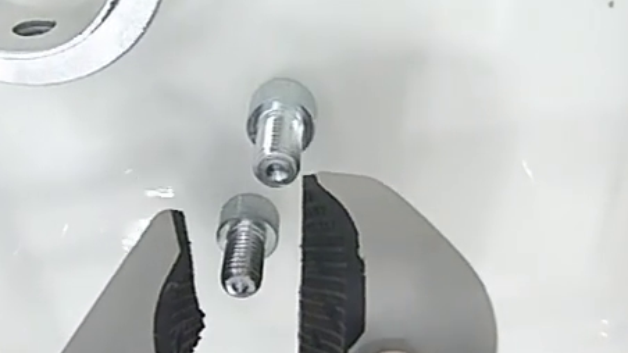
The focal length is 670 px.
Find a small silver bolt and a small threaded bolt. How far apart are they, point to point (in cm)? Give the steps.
Small silver bolt: pixel (279, 122), depth: about 11.8 cm
Small threaded bolt: pixel (249, 220), depth: about 13.5 cm
Difference in the image plane: about 1.8 cm
Depth difference = 13.5 - 11.8 = 1.7 cm
Straight-line distance = sqrt(difference in the image plane^2 + depth difference^2) = sqrt(1.8^2 + 1.7^2) = 2.5 cm
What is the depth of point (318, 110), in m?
0.12
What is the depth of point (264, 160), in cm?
11.6
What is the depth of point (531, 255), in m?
0.15
